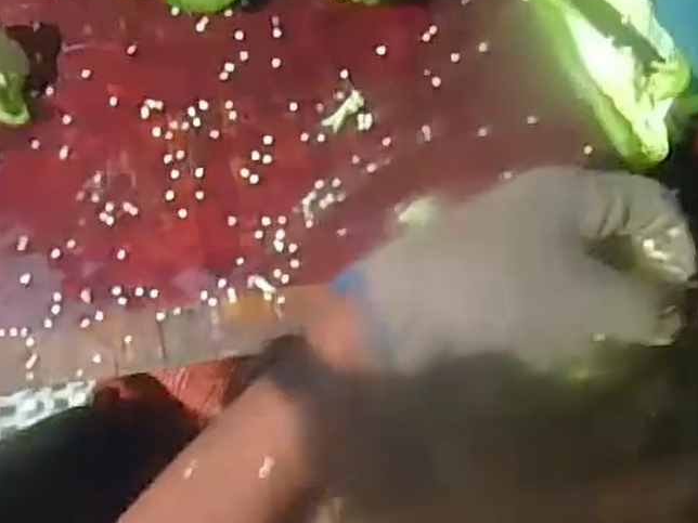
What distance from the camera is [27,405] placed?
0.648m

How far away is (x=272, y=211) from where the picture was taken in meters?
0.418

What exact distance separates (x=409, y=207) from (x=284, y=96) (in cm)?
9.2

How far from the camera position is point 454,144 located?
404mm

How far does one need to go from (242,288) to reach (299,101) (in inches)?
4.15

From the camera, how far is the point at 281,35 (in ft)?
1.402

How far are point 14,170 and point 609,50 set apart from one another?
1.060ft

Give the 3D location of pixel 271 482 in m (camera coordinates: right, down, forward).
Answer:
(-0.027, 0.081, 0.284)

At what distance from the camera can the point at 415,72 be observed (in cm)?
41.0

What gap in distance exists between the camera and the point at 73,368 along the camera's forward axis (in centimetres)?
43.0

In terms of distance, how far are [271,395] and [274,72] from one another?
0.202 metres

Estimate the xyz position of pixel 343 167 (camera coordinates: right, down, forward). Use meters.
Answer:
(-0.002, -0.050, 0.413)

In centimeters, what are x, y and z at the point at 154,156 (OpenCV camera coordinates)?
(-10.3, -5.7, 43.3)

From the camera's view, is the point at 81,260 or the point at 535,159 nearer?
the point at 535,159

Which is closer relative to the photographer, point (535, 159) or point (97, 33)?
point (535, 159)

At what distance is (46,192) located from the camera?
1.449 feet

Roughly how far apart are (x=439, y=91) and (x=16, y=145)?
0.235 meters

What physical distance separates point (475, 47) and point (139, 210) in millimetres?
201

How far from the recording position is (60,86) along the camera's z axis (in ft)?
1.476

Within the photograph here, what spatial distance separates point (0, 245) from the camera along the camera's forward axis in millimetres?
445
